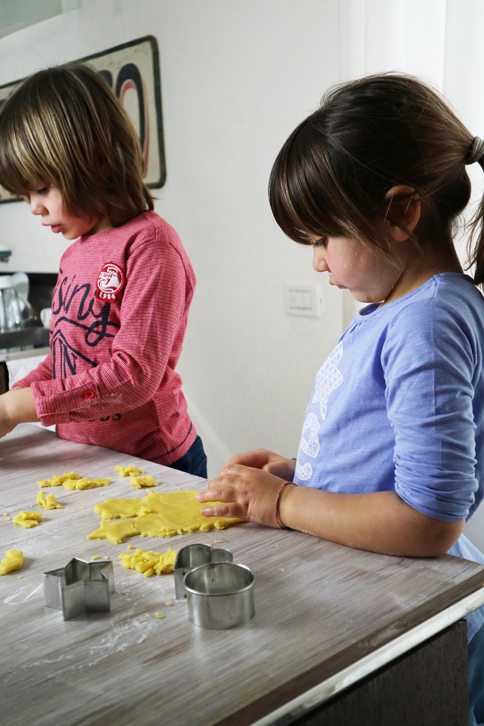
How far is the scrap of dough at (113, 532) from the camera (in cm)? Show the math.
Edges: (88, 535), (138, 533)
Actual span parallel to the image plane ≈ 6.0 cm
Span in pixels = √((138 - 88)² + (535 - 533)²) = 50 px
Focal length ≈ 650 px
Depth = focal length × actual span / span in pixels = 650 × 6.0 / 50 = 78.0 cm
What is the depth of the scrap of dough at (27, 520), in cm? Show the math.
Edges: (12, 518), (41, 520)
Actual span parallel to the image plane ≈ 3.8 cm
Span in pixels = √((41 - 12)² + (520 - 518)²) = 29 px
Depth = focal length × actual span / span in pixels = 650 × 3.8 / 29 = 85.2 cm
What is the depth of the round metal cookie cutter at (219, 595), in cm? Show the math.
Edges: (186, 595), (253, 595)
Actual span parallel to the image plane ≈ 6.0 cm
Span in pixels = 253 - 186 = 67 px
Depth = focal length × actual span / span in pixels = 650 × 6.0 / 67 = 58.2 cm
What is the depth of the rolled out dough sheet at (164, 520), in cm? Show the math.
Edges: (88, 538), (238, 518)
Actual span parallel to the image plane ≈ 19.1 cm
Span in pixels = √((238 - 88)² + (538 - 518)²) = 151 px
Depth = focal length × actual span / span in pixels = 650 × 19.1 / 151 = 82.2 cm
